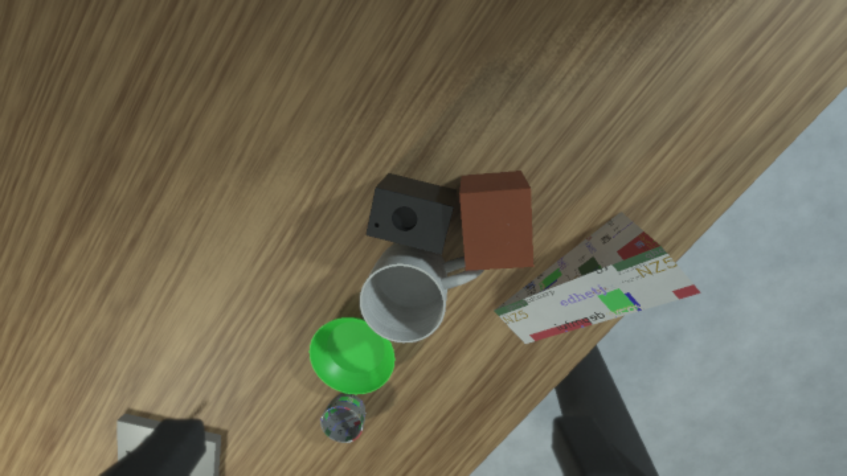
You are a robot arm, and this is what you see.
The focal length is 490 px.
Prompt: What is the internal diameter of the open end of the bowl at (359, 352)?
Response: 0.083 m.

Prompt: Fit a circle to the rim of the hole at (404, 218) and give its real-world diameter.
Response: 0.021 m.

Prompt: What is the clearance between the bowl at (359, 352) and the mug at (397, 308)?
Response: 0.021 m.

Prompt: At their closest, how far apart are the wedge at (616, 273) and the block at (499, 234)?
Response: 0.038 m.

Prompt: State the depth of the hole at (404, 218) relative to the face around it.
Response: 0.011 m.

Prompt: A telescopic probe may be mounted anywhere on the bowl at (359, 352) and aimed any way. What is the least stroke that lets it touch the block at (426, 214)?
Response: 0.098 m.

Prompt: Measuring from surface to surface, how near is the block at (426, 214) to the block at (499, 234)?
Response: 0.005 m.

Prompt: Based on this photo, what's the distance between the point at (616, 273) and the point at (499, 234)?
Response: 0.095 m.

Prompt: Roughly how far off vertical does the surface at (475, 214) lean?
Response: 90°.

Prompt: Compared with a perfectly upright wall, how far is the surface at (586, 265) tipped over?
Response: 0°.

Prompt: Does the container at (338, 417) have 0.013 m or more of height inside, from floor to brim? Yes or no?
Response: Yes.

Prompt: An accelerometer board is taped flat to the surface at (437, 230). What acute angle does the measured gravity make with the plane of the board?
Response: 90°.

